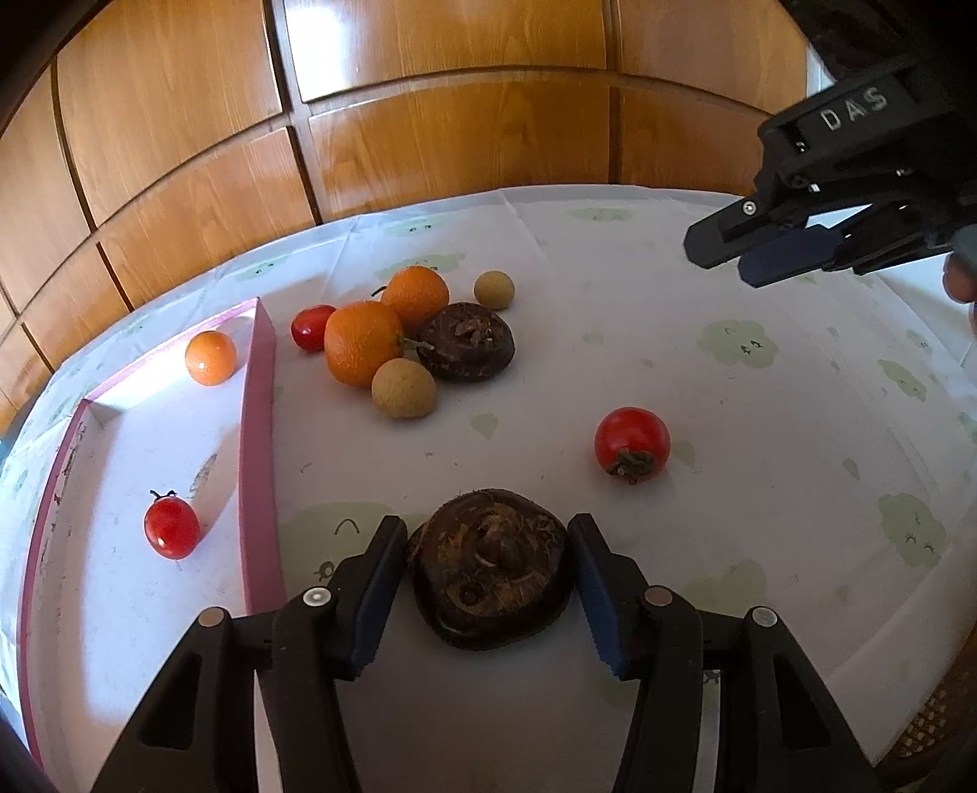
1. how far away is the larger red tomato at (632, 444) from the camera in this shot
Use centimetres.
I'd say 11.7 centimetres.
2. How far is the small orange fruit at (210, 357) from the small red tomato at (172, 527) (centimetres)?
Somewhere around 10.9 centimetres.
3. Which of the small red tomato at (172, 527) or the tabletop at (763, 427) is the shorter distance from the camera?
The small red tomato is nearer.
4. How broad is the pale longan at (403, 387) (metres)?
About 0.028 metres, judging by the image.
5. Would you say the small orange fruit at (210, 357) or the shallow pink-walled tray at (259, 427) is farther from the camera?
The more distant is the small orange fruit.
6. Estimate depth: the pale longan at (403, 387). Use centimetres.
The camera is 14.8 centimetres from the pale longan at (403, 387).
